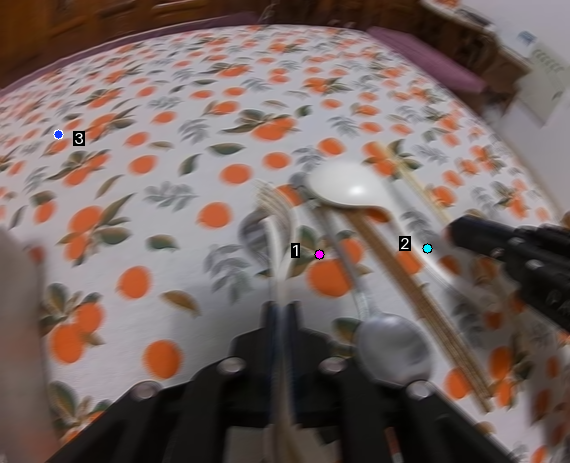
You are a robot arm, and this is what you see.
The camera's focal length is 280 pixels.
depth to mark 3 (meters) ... 0.219
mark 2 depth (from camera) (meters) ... 0.185
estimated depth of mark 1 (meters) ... 0.171
